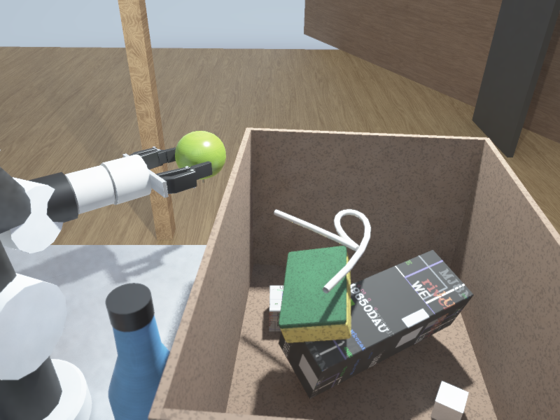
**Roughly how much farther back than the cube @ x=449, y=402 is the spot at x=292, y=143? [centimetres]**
11.1

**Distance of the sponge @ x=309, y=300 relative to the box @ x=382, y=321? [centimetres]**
8.6

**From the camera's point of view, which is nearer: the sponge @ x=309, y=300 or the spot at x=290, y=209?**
sponge @ x=309, y=300

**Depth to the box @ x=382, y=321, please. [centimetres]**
47.5

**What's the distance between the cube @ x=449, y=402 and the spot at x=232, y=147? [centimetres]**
243.6

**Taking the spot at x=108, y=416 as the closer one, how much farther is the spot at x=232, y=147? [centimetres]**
230.6

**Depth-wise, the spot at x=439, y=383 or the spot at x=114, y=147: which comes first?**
spot at x=439, y=383

